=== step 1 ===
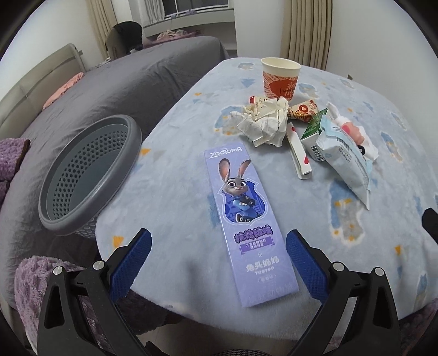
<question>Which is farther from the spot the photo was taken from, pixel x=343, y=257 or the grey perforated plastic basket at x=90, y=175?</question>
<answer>The grey perforated plastic basket at x=90, y=175</answer>
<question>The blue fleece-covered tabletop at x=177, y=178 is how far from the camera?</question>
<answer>About 19.7 cm</answer>
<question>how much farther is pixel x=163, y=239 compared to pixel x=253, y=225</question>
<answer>About 3.1 cm</answer>
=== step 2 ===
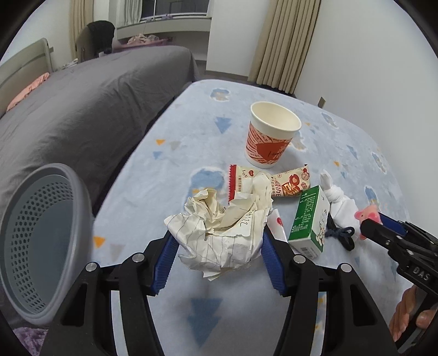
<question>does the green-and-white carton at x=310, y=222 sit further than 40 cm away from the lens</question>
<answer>No</answer>
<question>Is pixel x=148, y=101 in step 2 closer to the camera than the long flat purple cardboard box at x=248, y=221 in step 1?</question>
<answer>No</answer>
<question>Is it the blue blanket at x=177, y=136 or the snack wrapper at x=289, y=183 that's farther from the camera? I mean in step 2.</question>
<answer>The blue blanket</answer>
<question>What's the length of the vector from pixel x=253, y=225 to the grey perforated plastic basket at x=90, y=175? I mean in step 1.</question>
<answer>About 42.7 cm</answer>
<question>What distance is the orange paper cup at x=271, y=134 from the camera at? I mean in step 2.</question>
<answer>About 18.8 cm</answer>
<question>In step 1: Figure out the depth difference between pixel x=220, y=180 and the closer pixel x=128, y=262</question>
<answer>About 7.6 cm</answer>
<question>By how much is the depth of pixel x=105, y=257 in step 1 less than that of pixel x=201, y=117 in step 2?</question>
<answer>16.3 cm</answer>
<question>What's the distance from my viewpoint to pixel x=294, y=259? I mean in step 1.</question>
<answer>About 9.5 cm</answer>
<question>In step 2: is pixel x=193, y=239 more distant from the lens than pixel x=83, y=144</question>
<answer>No</answer>
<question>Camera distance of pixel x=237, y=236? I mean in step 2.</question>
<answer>About 9.9 cm</answer>
